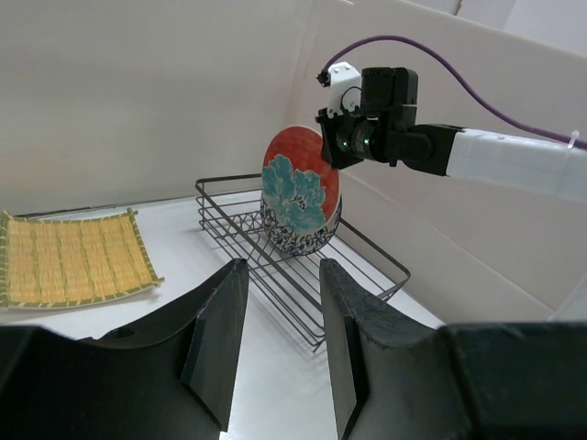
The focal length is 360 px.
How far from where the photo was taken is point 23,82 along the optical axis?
0.551 metres

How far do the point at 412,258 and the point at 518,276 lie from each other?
0.742 ft

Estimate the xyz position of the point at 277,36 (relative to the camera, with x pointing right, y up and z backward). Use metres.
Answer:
(-0.044, 0.451, -0.849)

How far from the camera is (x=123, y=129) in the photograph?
27.63 inches

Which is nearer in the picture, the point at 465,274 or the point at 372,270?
the point at 465,274

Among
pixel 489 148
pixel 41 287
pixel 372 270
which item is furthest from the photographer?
pixel 372 270

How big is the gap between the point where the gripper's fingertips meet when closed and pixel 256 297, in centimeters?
52.4

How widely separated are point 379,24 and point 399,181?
34.9cm

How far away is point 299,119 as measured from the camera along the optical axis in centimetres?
100.0

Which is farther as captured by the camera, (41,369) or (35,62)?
(35,62)

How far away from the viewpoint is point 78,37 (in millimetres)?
571

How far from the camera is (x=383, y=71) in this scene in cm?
44.5

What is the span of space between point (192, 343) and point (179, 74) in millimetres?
761

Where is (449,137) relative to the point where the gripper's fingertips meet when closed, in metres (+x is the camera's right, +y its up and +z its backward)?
(0.190, 0.121, -0.278)

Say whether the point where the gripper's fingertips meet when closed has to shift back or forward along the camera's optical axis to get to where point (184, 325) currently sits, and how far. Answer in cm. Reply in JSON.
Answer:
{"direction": "back", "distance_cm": 7.1}

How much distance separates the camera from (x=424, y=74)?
742mm

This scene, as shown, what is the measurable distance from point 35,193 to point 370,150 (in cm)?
60.0

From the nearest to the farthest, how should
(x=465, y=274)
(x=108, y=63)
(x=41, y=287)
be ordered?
(x=41, y=287), (x=108, y=63), (x=465, y=274)

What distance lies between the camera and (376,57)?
2.638ft

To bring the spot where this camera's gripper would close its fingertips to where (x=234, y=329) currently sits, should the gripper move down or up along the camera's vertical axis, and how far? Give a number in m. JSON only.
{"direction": "down", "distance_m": 0.019}

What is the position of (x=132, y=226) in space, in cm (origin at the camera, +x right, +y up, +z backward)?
(-31.3, -0.3, -68.3)

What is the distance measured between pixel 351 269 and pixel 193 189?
0.440 m

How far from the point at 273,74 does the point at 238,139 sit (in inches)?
7.28

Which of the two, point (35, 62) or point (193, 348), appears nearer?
point (193, 348)

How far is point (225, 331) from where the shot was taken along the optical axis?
104 mm

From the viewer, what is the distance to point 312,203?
0.685 m

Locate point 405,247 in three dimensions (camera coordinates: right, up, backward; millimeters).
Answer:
(267, -55, -873)
